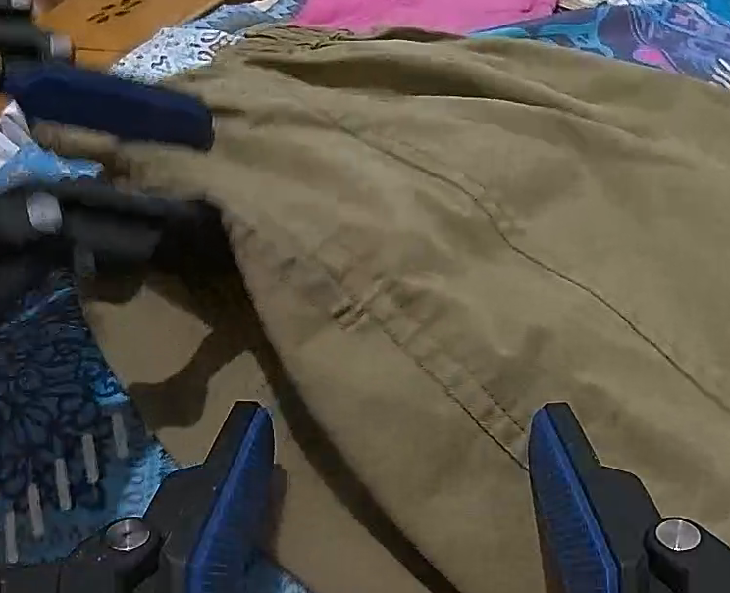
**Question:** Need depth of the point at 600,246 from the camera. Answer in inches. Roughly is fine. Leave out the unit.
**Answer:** 7

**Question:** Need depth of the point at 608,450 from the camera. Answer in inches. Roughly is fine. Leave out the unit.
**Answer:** 5

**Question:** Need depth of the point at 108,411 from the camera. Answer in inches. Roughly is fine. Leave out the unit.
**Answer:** 6

